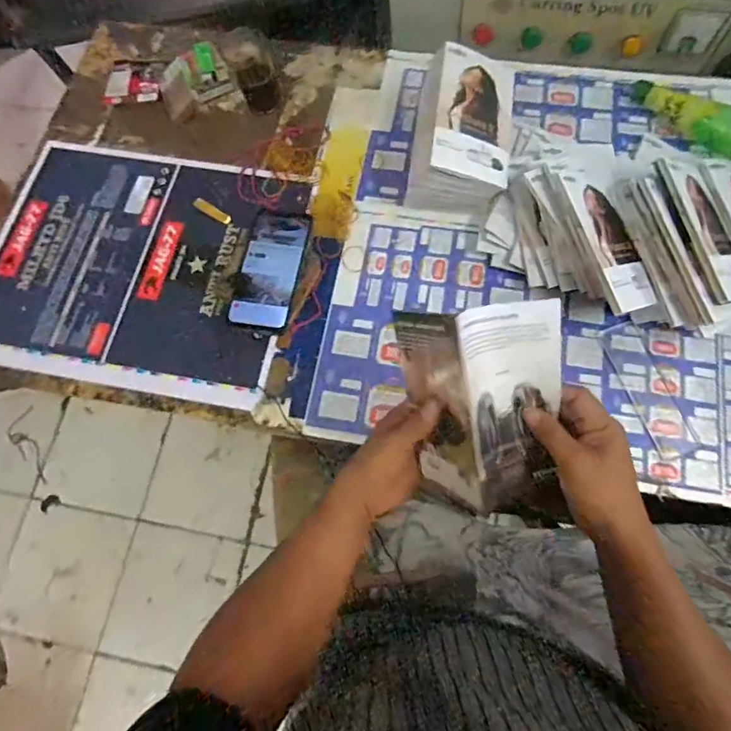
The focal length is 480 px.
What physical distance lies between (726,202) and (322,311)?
1.699ft

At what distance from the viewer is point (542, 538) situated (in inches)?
21.37

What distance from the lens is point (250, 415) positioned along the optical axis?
0.598 meters

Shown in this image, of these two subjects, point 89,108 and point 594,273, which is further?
point 89,108

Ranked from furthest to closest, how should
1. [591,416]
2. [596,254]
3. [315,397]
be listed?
1. [315,397]
2. [596,254]
3. [591,416]

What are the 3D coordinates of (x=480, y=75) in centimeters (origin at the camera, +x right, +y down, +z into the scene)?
(14.4, -36.2, 56.5)

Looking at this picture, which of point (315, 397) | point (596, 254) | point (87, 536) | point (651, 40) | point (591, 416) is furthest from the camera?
point (87, 536)

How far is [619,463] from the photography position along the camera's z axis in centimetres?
38.6

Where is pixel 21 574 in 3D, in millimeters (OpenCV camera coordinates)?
(-849, 514, 1305)

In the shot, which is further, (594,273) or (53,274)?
(53,274)

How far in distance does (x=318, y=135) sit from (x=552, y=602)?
660 mm

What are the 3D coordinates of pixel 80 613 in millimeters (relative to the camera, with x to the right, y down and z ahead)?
(-691, 598, 1278)

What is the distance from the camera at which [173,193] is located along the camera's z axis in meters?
0.689

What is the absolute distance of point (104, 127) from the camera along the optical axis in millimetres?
720

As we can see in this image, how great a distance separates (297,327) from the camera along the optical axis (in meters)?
0.605

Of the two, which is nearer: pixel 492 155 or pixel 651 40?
pixel 492 155

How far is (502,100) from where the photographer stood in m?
0.578

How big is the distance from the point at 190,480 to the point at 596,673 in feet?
3.732

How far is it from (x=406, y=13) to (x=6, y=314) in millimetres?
712

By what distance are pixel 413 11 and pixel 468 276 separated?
438 millimetres

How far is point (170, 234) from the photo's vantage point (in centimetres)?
66.7

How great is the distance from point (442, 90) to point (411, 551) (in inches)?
21.15

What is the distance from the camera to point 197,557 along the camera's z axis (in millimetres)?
1317
